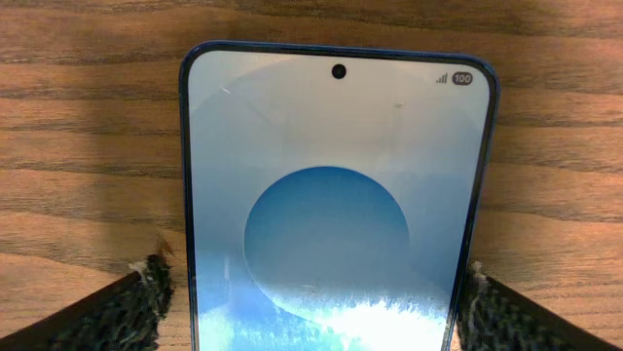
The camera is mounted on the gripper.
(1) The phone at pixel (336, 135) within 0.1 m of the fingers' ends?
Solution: Yes
